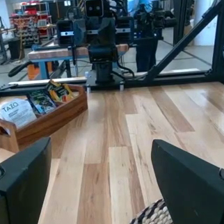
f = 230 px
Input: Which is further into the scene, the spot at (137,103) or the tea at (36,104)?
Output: The spot at (137,103) is more distant.
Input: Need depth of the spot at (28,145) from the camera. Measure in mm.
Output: 438 millimeters from the camera.
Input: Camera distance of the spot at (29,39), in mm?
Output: 4251 millimeters.
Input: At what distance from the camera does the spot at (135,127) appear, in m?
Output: Somewhere near 0.487 meters.
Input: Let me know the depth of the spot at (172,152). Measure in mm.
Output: Approximately 93 millimeters.
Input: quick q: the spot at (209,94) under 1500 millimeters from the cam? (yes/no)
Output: Yes.
